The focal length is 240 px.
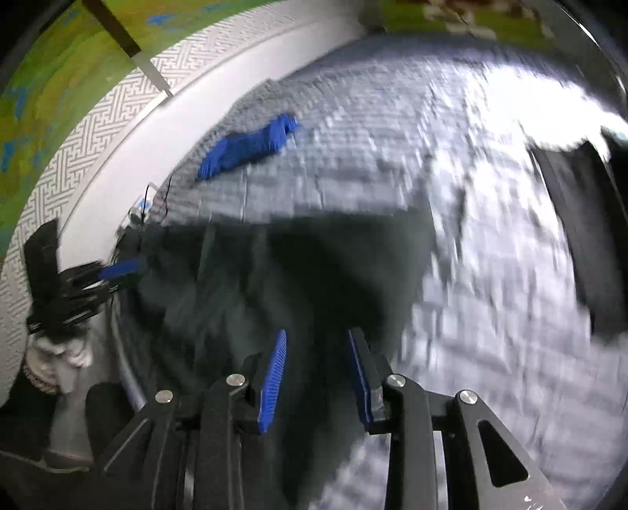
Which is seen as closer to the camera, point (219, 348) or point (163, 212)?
point (219, 348)

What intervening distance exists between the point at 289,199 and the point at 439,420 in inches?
11.46

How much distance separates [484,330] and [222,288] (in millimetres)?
239

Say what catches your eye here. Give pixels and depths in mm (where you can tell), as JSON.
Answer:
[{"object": "folded blue cloth", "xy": [247, 147], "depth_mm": 399}, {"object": "pants", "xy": [314, 267], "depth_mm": 191}, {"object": "thin cable", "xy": [144, 204]}]

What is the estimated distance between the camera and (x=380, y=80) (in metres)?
0.41

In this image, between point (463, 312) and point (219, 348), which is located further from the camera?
point (219, 348)

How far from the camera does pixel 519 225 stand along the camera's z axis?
158 mm

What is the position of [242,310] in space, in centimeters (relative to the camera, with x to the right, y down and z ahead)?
(-6.6, 3.6, 21.0)

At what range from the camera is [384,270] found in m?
0.17

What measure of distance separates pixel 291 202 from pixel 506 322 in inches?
10.55

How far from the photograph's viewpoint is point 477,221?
180mm

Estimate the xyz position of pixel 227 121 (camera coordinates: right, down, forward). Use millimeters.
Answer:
(-287, -490, 650)

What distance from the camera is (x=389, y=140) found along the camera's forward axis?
0.924 feet

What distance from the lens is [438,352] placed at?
15.0 centimetres

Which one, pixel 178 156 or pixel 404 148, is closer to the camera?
pixel 404 148

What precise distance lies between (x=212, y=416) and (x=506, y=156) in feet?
1.11

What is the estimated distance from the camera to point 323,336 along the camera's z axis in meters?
0.17

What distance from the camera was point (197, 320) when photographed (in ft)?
0.75
